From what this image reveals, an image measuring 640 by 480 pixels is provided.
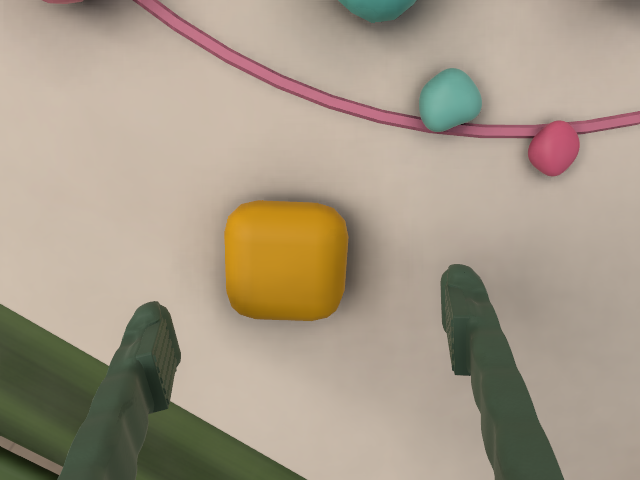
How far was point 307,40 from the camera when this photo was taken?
0.596ft

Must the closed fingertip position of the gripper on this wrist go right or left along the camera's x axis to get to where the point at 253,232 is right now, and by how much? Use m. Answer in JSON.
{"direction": "left", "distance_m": 0.026}

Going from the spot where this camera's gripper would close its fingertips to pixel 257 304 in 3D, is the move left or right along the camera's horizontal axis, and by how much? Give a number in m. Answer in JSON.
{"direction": "left", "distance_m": 0.025}

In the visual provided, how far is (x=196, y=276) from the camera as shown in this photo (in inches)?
8.55

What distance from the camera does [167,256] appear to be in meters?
0.213

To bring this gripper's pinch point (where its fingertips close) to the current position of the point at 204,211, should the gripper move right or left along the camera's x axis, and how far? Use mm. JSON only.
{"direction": "left", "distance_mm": 58}

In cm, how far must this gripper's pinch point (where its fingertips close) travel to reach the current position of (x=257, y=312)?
3.0

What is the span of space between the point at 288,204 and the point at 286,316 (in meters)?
0.057

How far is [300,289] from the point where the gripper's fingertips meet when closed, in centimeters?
1.5

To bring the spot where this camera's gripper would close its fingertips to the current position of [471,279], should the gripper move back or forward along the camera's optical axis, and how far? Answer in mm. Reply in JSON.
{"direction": "back", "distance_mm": 20}

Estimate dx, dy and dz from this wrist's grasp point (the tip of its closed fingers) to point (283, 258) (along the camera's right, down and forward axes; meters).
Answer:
(-0.012, -0.025, 0.006)

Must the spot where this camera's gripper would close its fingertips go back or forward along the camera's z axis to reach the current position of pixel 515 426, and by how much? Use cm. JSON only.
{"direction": "back", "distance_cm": 8.7}

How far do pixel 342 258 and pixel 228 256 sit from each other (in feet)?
0.185

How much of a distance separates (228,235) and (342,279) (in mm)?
61

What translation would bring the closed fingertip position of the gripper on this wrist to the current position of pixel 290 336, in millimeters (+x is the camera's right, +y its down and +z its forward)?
(-12, 25, 57)

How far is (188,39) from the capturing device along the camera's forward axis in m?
0.181

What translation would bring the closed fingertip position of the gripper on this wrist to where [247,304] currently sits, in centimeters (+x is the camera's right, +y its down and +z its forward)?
(-3.1, -0.2, 1.4)

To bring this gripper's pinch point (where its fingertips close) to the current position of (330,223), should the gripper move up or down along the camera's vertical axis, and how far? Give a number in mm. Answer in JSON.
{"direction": "up", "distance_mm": 42}

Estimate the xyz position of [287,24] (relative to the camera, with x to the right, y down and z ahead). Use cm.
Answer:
(-1.6, -10.3, 18.0)

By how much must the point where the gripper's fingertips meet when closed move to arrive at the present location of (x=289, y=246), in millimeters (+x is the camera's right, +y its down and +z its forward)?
(-9, -31, 4)
